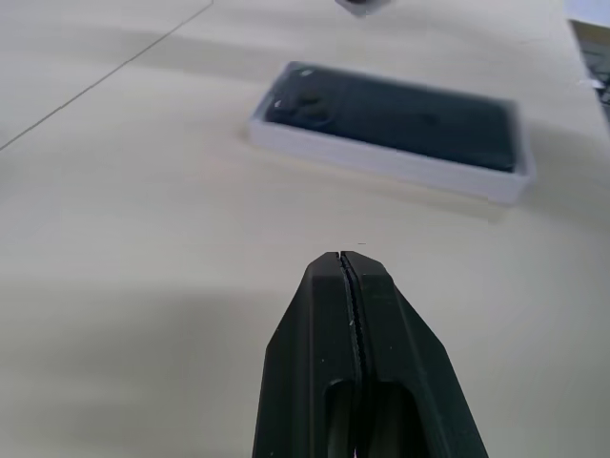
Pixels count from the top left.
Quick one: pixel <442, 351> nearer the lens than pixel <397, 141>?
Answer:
yep
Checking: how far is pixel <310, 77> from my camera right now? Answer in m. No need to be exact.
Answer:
0.26 m
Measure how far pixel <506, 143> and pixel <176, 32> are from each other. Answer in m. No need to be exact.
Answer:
0.30 m
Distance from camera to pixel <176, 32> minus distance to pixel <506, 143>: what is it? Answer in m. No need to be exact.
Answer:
0.11 m
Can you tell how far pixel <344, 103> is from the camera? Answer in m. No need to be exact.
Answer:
0.24 m
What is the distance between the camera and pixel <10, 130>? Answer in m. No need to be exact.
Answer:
0.24 m
